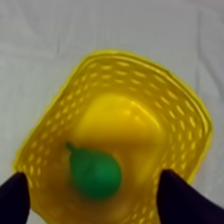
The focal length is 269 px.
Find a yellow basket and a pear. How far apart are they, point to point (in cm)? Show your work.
Yellow basket: pixel (139, 62), depth ≈ 30.1 cm
Pear: pixel (96, 173), depth ≈ 33.0 cm
Difference in the image plane ≈ 14.2 cm
Depth difference = 33.0 − 30.1 = 2.9 cm
Distance = √(difference in the image plane² + depth difference²) = √(14.2² + 2.9²) = 14.5 cm
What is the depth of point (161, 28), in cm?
42.7
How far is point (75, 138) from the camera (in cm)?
37.2
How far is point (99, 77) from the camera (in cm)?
34.2
